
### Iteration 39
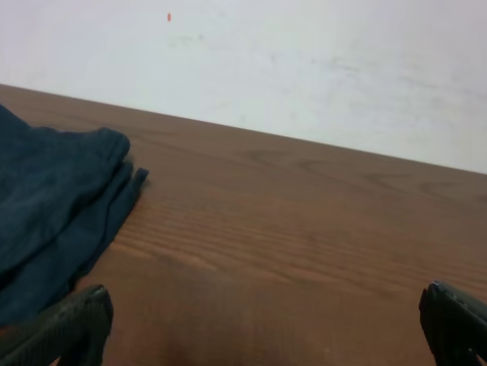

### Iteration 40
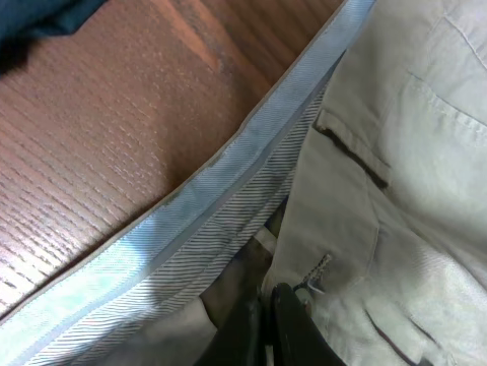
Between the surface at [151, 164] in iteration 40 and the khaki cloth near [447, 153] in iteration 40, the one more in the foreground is the surface at [151, 164] in iteration 40.
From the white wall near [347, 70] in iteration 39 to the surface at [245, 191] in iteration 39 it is 11in.
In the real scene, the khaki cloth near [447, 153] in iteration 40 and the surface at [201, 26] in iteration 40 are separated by 6in, point to point.
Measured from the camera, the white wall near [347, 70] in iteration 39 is 21in away.
